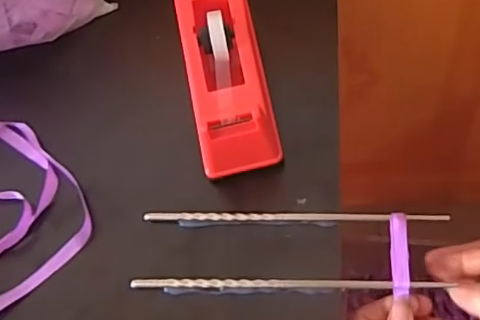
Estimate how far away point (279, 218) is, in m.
0.404
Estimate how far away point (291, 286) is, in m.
0.379
